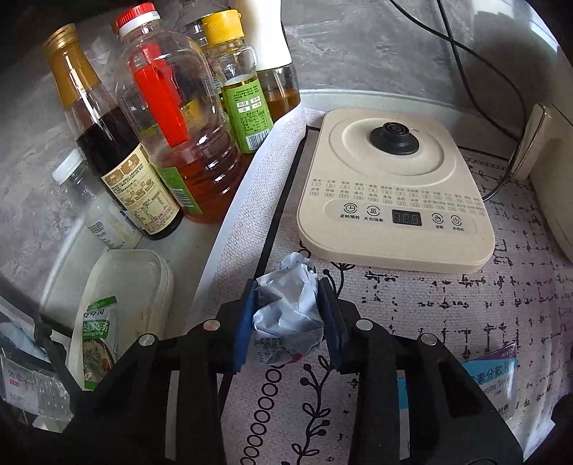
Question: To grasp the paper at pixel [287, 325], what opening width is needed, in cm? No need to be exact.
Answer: Around 3 cm.

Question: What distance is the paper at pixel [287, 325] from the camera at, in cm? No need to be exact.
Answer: Around 10 cm.

